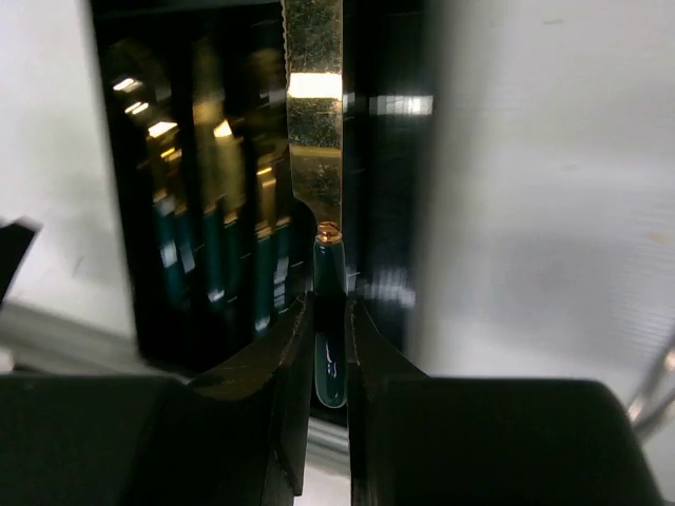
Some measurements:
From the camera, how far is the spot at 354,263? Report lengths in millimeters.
282 mm
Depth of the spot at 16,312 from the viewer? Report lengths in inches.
18.7 in
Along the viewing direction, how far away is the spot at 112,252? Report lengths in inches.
15.0 in
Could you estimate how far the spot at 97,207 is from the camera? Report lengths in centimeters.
37.3 cm
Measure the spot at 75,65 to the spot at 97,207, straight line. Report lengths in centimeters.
11.8 cm
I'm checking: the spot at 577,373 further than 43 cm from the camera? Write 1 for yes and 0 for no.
0
